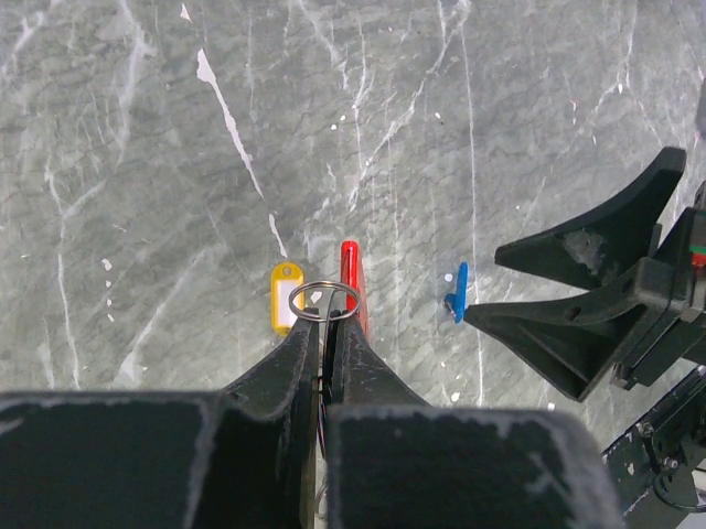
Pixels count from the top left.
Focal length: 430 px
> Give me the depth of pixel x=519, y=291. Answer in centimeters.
About 37.5 centimeters.
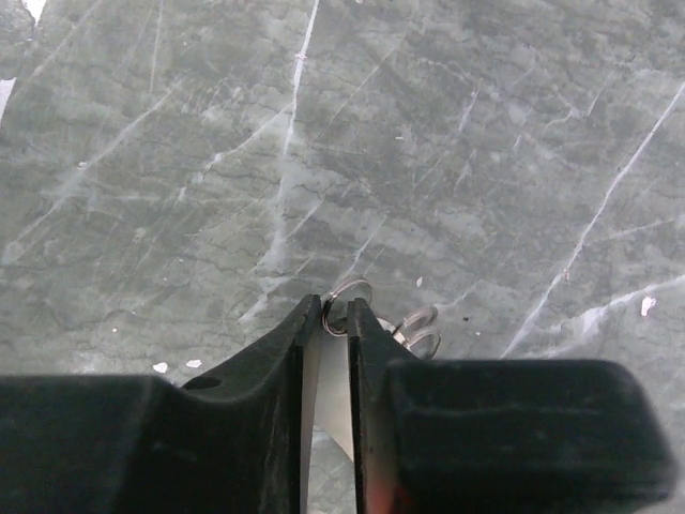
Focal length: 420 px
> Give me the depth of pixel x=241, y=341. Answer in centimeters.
About 14.9 centimeters.
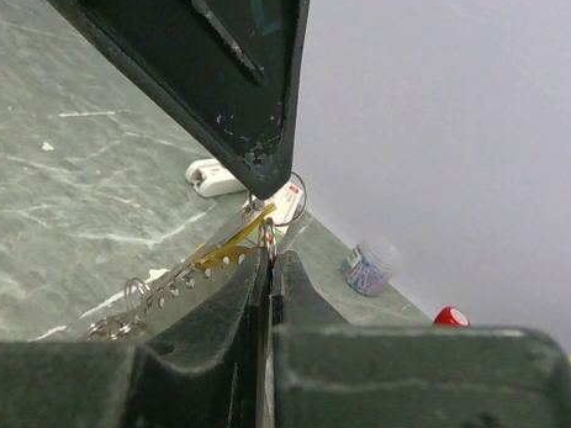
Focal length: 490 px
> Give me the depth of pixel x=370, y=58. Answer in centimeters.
About 61.7 centimeters.
